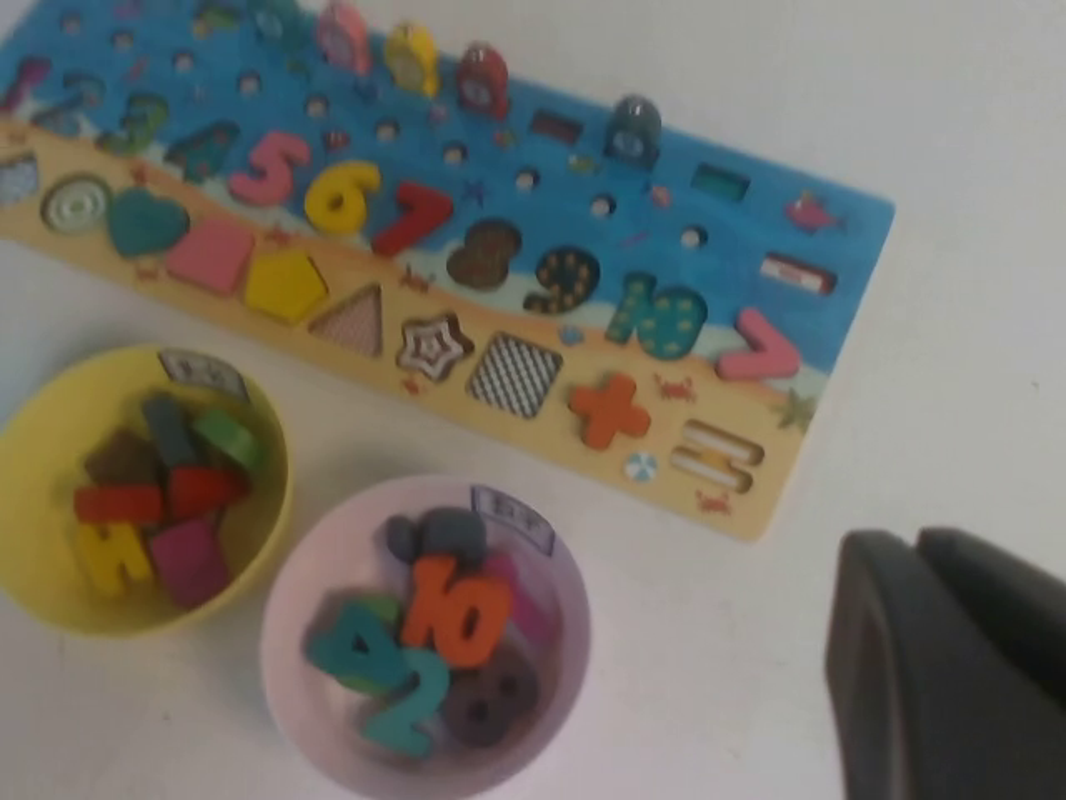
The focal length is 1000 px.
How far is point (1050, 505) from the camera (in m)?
0.411
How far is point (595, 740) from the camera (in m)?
0.386
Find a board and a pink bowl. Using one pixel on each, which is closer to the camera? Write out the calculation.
Board: pixel (630, 317), depth ≈ 44.7 cm
Pink bowl: pixel (342, 559), depth ≈ 39.5 cm
Depths: 39.5 < 44.7
Answer: pink bowl
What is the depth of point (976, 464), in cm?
41.9
